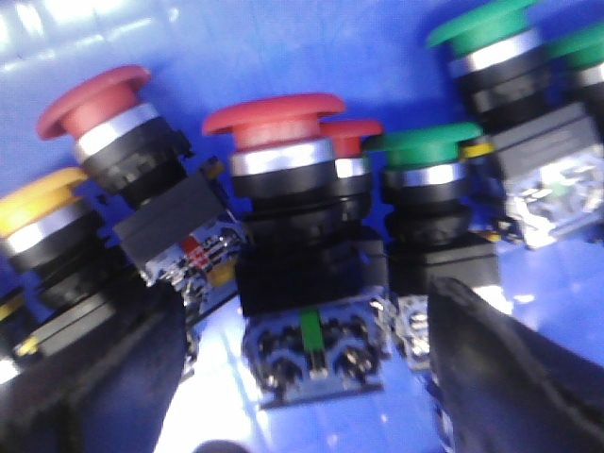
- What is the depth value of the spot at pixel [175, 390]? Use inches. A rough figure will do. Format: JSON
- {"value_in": 4}
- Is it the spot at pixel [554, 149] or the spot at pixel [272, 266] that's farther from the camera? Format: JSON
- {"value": "spot at pixel [554, 149]"}
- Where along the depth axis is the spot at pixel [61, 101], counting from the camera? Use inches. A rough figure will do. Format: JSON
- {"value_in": 5}
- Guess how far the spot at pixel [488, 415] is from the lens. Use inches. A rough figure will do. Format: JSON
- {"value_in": 3}
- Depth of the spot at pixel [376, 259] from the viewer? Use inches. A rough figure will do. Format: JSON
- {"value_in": 6}
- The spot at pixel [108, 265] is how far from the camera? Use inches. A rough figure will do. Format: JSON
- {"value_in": 6}
